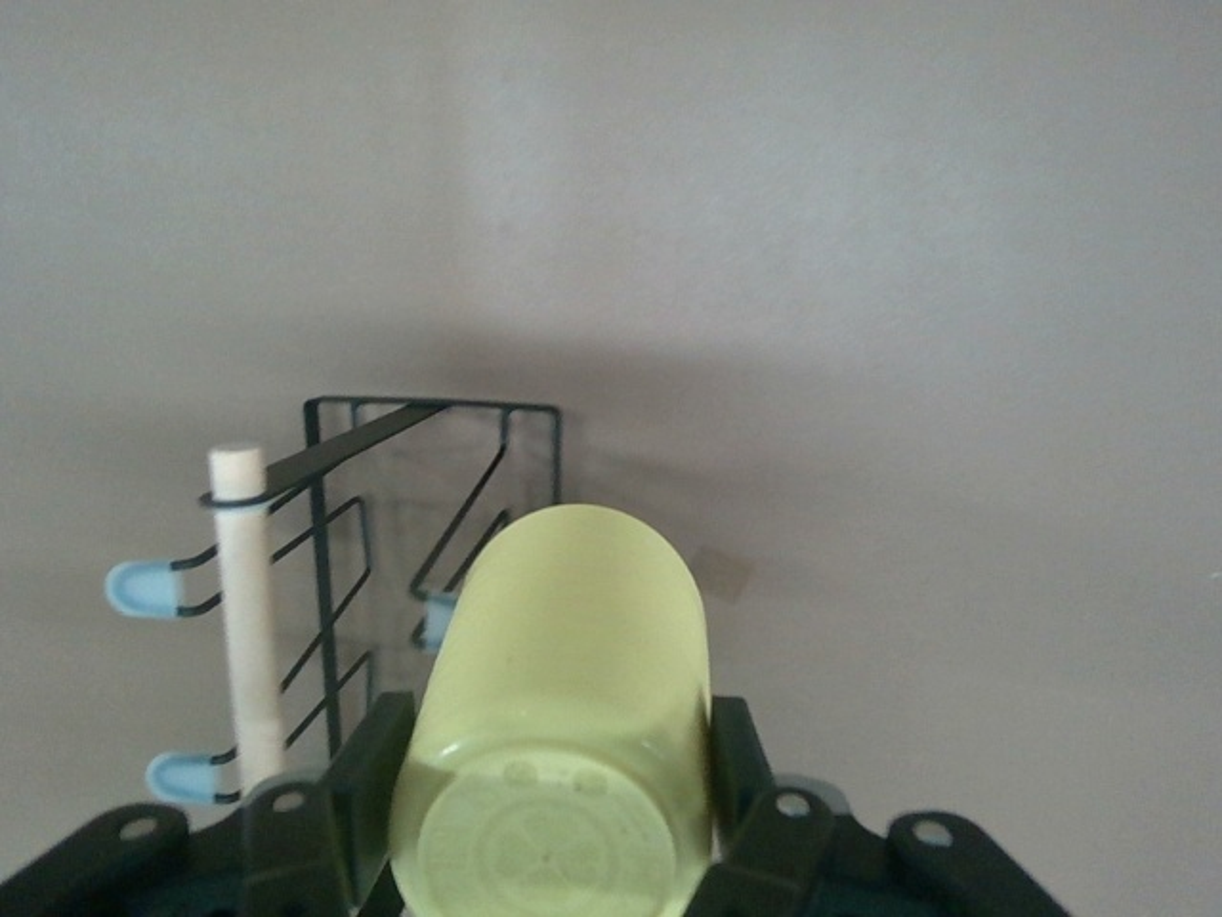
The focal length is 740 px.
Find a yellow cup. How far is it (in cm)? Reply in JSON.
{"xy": [554, 784], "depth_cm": 12.1}
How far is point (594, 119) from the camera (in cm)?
33.7
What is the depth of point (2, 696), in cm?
44.7
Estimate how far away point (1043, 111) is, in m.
0.317
